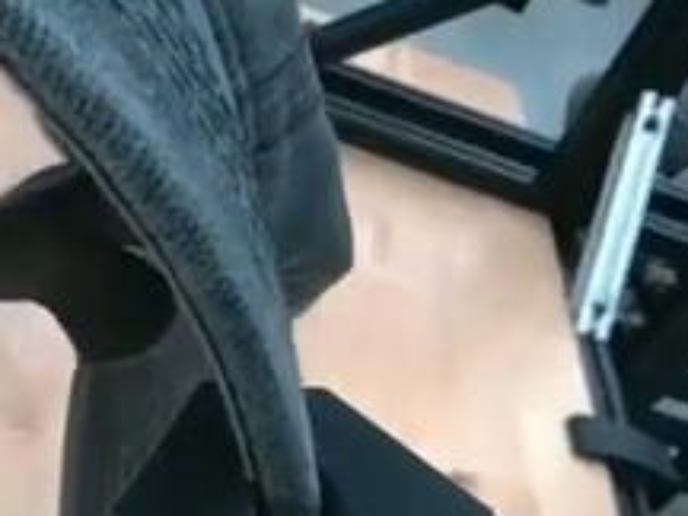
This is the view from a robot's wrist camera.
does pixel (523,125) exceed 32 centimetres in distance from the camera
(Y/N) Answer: Y
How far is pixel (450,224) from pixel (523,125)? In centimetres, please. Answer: About 13.0 centimetres
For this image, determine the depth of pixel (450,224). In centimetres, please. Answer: About 67.1 centimetres
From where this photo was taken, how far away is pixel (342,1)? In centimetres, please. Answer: About 84.8 centimetres
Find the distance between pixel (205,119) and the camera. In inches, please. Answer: About 3.3 inches
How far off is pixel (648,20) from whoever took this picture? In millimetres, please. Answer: About 673 millimetres
